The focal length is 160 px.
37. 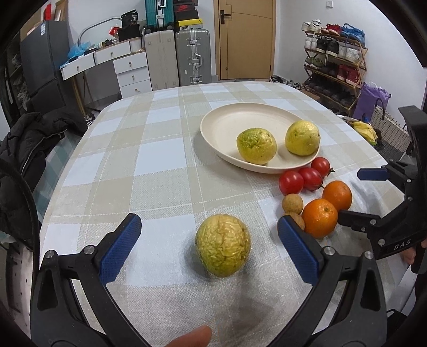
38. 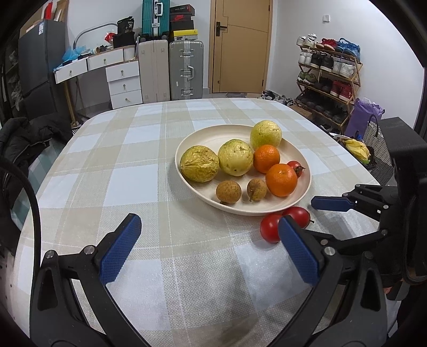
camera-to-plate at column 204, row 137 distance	33.3 cm
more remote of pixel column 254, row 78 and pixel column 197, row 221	pixel column 254, row 78
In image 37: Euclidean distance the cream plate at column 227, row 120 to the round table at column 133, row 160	21.9 cm
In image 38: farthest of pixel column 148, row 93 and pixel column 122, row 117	pixel column 148, row 93
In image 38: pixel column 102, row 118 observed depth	47.0 cm
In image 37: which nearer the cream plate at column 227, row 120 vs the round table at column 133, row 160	the round table
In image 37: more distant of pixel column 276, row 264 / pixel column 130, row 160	pixel column 130, row 160
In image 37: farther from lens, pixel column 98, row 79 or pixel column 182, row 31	pixel column 98, row 79
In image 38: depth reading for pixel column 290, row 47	189.9 cm
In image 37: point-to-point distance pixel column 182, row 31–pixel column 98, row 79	132.3 cm
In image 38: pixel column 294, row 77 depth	208.3 cm
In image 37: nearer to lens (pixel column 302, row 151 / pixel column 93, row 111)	pixel column 302, row 151
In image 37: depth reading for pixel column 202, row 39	154.6 cm
